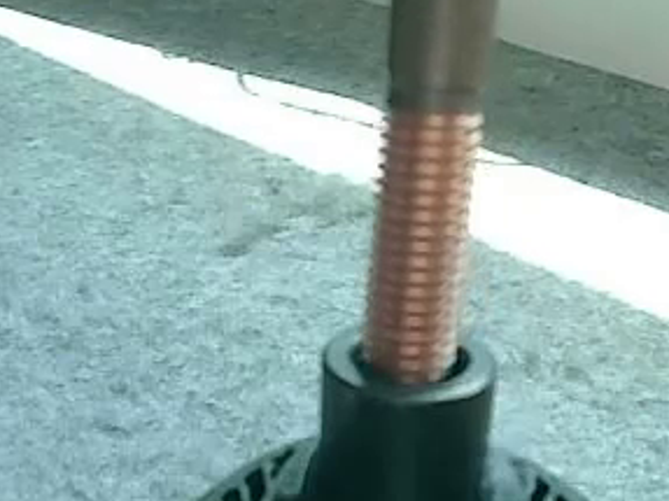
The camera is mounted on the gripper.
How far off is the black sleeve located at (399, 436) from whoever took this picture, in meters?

I'd estimate 0.100 meters.

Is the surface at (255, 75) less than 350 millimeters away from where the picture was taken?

no

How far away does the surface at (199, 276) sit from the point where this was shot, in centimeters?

About 37.4 centimeters.

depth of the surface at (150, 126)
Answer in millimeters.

Roughly 472 millimeters.

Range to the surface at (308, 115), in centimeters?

The surface at (308, 115) sits about 47.6 centimeters away.

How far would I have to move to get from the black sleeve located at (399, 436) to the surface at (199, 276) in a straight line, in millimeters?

Straight line: 279 millimeters.

